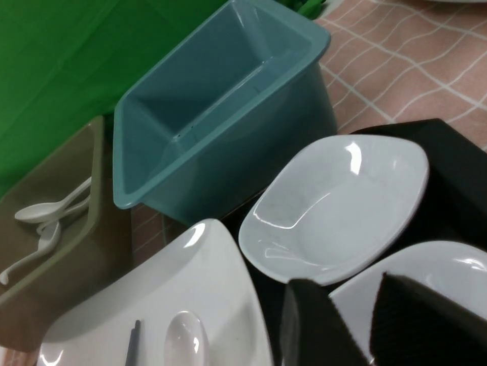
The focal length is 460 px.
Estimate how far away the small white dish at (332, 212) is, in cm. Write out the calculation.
Actual size ≈ 13.3 cm
Edges: (277, 280), (392, 137)
Size in pixels = sqrt((392 - 277)^2 + (280 - 137)^2) = 184 px
Depth = focal length * actual size / size in pixels = 460 * 13.3 / 184 = 33.2 cm
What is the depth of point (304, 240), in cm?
36.7
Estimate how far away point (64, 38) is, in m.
0.64
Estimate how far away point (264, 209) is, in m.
0.39
